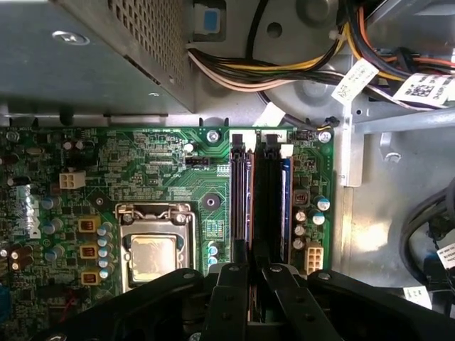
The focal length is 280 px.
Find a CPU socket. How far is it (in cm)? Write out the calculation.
Location: (157, 239)
Edge pixels: (120, 248), (195, 241)
Span in the image = √((195 − 120)² + (248 − 241)²) = 75 px
Actual span ≈ 5.0 cm
Depth = focal length × actual span / span in the image = 280 × 5.0 / 75 = 18.7 cm
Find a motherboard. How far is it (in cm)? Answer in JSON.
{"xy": [109, 209], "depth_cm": 18.9}
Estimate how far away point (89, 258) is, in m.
0.19
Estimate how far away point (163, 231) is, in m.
0.19
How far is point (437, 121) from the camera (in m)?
0.11
